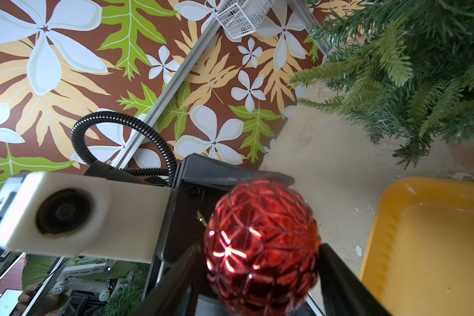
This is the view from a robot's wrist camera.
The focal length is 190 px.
Q: Will moving the gripper forward by 160 mm overshoot the yellow tray located at (445, 262) at the fingertips? True or false?
A: true
Q: Which sideways direction is away from the yellow tray located at (445, 262) for the gripper, left or right?
A: left
Q: Along the horizontal axis of the image, is the yellow tray located at (445, 262) left or right of the red bauble?
A: right
Q: Would carrying the yellow tray located at (445, 262) to the red bauble move it farther from the camera or closer to the camera?
A: closer
Q: Should the gripper go up or down in the frame to retreat from the red bauble?
A: down
